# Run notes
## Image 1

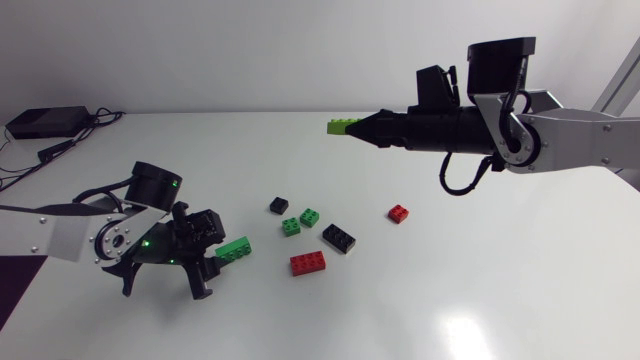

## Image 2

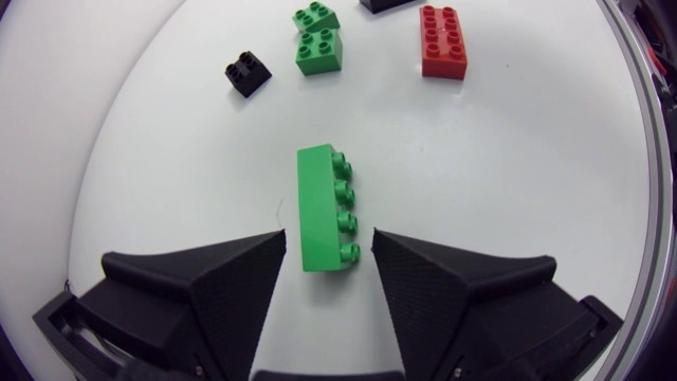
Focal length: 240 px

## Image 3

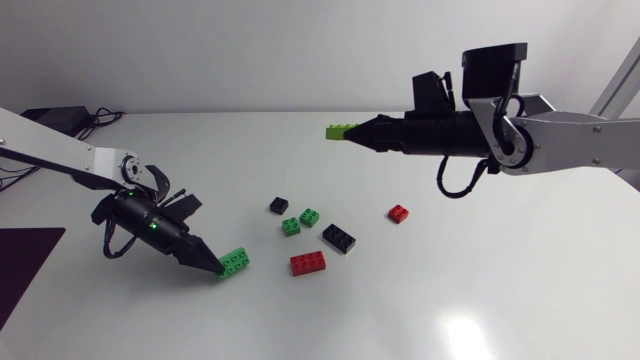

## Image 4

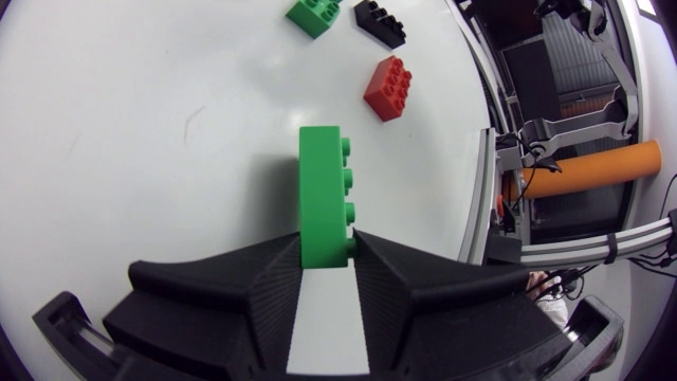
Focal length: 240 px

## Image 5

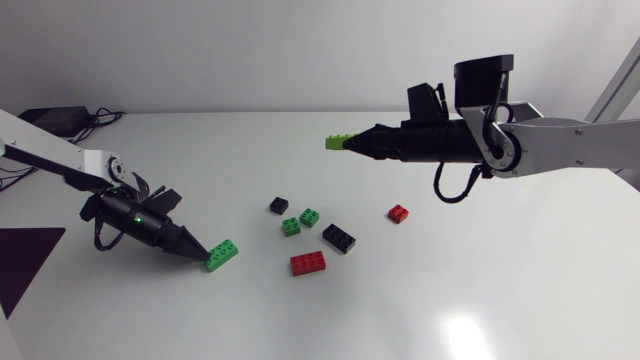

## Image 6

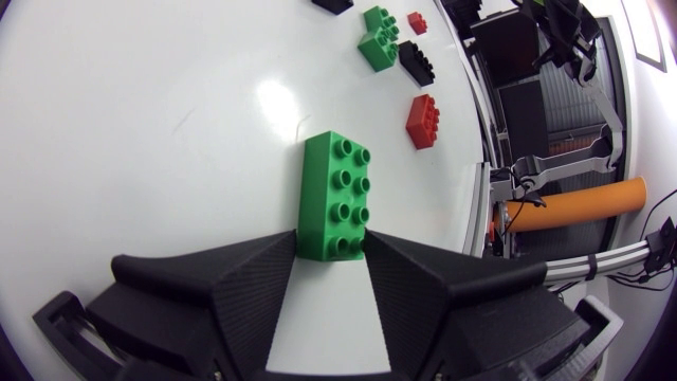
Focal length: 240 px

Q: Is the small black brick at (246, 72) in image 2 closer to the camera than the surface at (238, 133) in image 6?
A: No
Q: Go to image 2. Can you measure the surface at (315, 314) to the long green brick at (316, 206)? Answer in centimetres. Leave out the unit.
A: 7.1
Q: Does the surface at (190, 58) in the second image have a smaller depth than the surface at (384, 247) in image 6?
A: No
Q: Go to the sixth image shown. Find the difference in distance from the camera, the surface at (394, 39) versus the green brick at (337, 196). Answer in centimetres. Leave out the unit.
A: 10.4
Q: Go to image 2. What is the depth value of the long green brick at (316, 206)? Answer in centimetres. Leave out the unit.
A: 11.8
